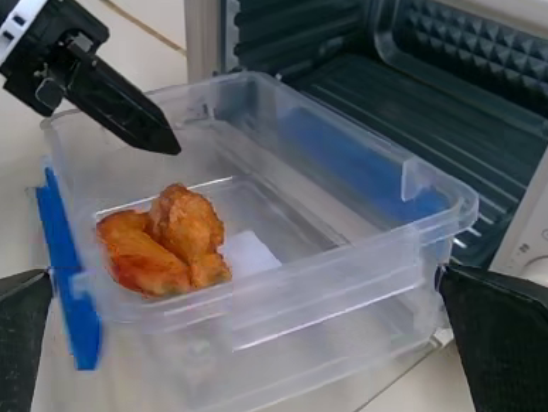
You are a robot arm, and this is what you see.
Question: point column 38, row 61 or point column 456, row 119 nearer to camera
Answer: point column 38, row 61

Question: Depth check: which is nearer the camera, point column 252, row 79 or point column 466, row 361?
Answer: point column 466, row 361

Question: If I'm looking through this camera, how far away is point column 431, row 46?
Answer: 469 mm

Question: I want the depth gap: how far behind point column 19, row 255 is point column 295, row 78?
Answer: 108 mm

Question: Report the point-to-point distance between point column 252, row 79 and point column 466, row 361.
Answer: 319 mm

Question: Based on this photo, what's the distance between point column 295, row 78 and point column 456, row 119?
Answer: 124 mm

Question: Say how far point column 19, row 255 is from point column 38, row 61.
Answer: 130 mm

